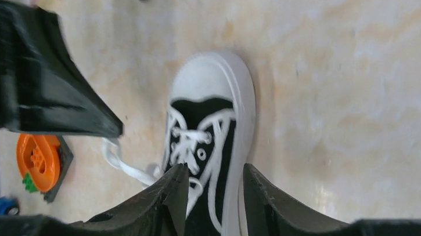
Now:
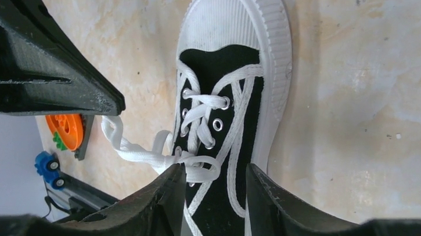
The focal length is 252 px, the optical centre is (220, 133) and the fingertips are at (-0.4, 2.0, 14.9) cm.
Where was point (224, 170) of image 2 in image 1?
[205, 189]
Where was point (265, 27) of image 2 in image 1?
[237, 85]
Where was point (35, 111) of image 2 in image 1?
[50, 131]
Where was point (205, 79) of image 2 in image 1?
[191, 121]
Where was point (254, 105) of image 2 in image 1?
[229, 141]
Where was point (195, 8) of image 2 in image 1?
[187, 70]
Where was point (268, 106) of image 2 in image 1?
[239, 141]
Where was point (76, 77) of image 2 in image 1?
[89, 106]
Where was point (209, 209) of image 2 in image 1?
[194, 223]
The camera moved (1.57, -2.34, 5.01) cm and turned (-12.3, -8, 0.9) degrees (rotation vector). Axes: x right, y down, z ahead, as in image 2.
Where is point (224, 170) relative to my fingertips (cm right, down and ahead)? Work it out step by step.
Same point in image 1: (205, 189)
Lens distortion: small
With the camera's turn undone = (205, 189) rotated by (12.3, 8, -0.9) degrees = (241, 134)
Shift in y = 134 - 170 = -36 px
Pixels from centre = 134 - 133 = 1 px
Depth = (focal length * move down - pixels from centre * move ahead) / shift = (252 * (-2.34) - 1 * 5.01) / (-36) = (-589.68 - 5.01) / (-36) = -594.69 / (-36) = 16.5 cm
Right of the camera = (x - centre x) * depth / focal length = (224 - 220) * 16.5 / 252 = 0.3 cm
Down from the camera = (y - centre y) * depth / focal length = (170 - 133) * 16.5 / 252 = 2.4 cm
Offset = (right, down, depth) - fingertips = (0.3, 2.4, 16.5) - (-0.4, 2.0, 14.9) = (0.7, 0.4, 1.6) cm
Between the fingers? maybe
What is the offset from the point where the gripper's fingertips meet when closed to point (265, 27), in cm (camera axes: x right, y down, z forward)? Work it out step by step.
Same point in image 1: (237, 85)
Lens distortion: small
With the camera's turn undone = (237, 85) rotated by (12.3, 8, -0.9) degrees = (274, 23)
Shift in x = 274 - 265 = 9 px, too small to triangulate
Estimated depth ~ 15.1 cm
Right of the camera = (x - centre x) * depth / focal length = (265 - 220) * 15.1 / 252 = 2.7 cm
Down from the camera = (y - centre y) * depth / focal length = (27 - 133) * 15.1 / 252 = -6.4 cm
Offset = (right, down, depth) - fingertips = (2.7, -6.4, 15.1) - (-0.4, 2.0, 14.9) = (3.1, -8.4, 0.2) cm
Between the fingers? no
